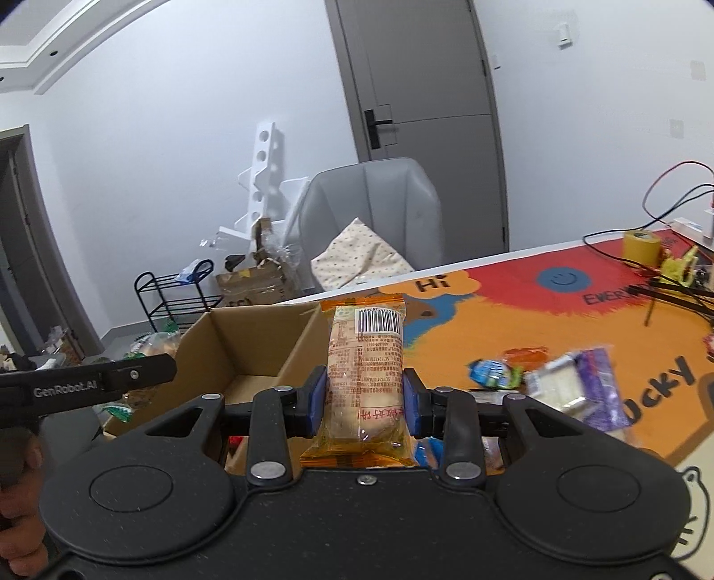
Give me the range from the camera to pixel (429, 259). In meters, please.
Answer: It's about 1.055 meters away.
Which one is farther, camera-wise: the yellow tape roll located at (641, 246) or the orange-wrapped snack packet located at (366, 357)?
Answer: The yellow tape roll is further away.
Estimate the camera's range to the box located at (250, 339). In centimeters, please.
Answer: The box located at (250, 339) sits about 37.8 centimeters away.
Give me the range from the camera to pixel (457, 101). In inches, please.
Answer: Around 67.1 inches.
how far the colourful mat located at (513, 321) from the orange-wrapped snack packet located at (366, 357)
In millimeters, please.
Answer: Best guess: 337 millimeters.
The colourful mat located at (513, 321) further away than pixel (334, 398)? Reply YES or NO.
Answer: YES
